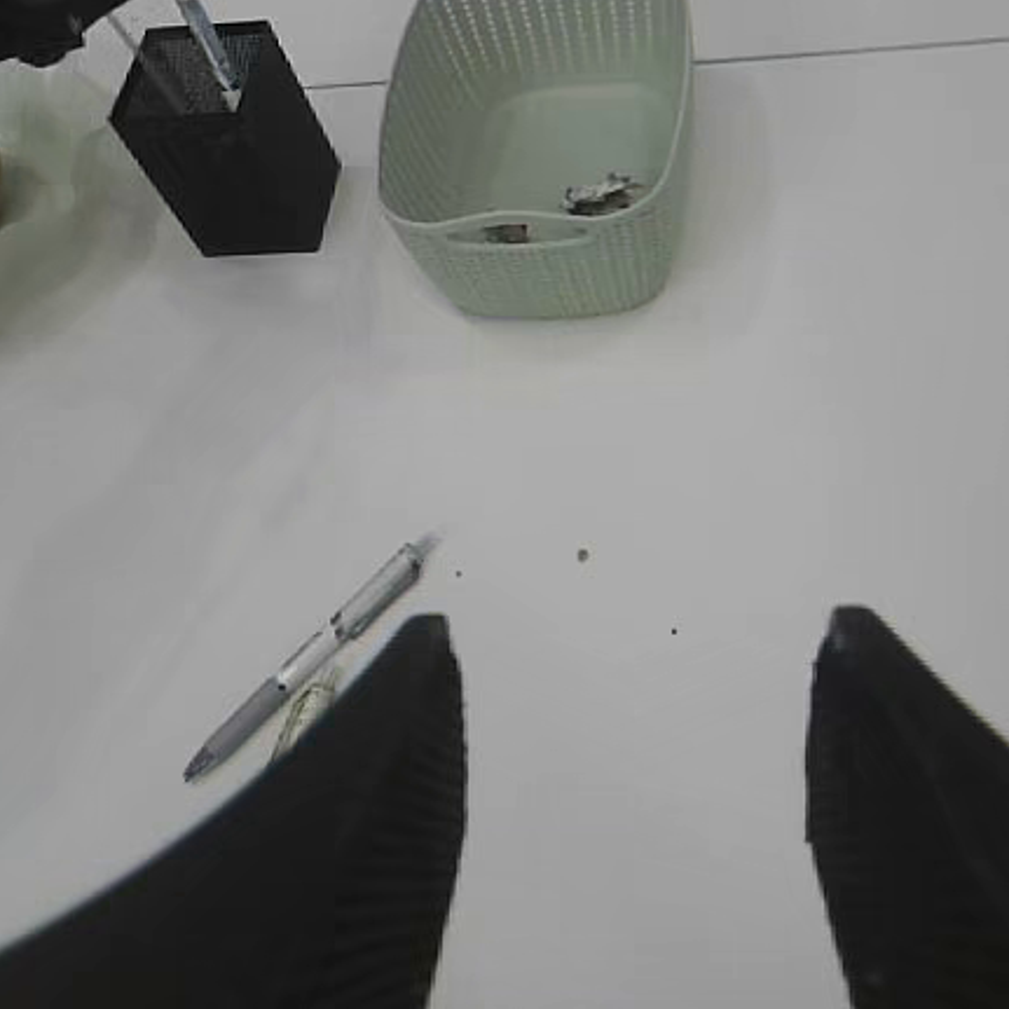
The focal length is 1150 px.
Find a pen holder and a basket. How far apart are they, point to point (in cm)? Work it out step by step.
Pen holder: at (246, 176), depth ≈ 62.1 cm
Basket: at (544, 83), depth ≈ 71.4 cm
Gap across the image ≈ 17.0 cm
Depth gap = 71.4 - 62.1 = 9.3 cm
Straight-line distance = √(gap across the image² + depth gap²) = √(17.0² + 9.3²) = 19.4 cm
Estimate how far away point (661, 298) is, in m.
0.62
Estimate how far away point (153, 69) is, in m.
0.62
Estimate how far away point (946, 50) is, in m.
0.69
